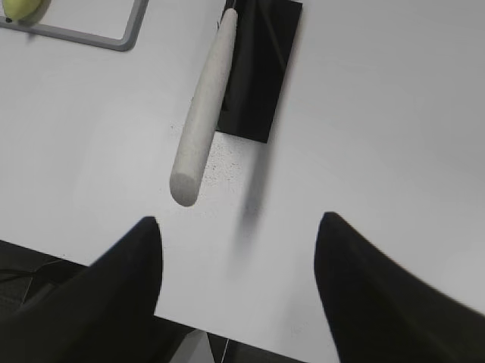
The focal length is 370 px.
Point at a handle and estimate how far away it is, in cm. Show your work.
Position in the image: (201, 122)
Endpoints: (192, 103), (220, 110)
Size in pixels = √((220 - 192)² + (110 - 103)²) = 29 px
True size ≈ 1.8 cm
Distance = focal length · true size / size in pixels = 370 · 1.8 / 29 = 23.0 cm
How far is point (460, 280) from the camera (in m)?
0.344
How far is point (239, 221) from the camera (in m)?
0.361
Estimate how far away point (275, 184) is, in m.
0.364
